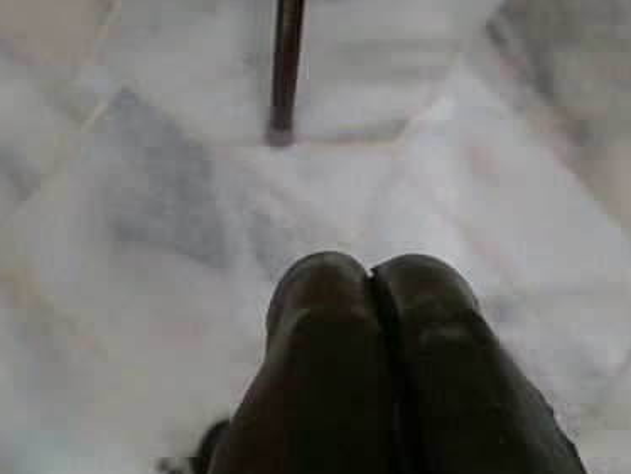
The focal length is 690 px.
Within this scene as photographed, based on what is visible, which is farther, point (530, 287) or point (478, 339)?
point (530, 287)

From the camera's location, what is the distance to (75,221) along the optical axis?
0.64m

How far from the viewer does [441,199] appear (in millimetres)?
662

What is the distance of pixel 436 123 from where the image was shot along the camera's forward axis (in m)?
0.67

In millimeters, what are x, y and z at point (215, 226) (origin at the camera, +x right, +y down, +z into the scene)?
(-97, -10, 647)

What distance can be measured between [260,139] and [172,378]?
0.24 m

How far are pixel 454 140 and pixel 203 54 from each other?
26.2 centimetres

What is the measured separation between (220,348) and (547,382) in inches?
12.51

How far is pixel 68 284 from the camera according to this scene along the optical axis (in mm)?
637

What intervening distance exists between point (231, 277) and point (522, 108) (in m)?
0.34

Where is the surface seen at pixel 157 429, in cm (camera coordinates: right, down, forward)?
(-14.7, 17.8, 62.7)

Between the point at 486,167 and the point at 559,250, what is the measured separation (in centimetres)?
10.9

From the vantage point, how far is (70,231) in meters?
0.64

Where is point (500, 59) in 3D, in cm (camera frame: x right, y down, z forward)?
(18.8, -18.2, 68.0)

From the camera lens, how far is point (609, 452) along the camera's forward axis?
644 millimetres

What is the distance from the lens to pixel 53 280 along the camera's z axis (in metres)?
0.64

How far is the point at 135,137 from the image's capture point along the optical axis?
65.1cm

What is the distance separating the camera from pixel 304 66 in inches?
26.25

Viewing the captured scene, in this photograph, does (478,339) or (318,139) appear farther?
(318,139)

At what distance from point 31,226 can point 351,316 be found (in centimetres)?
63.1
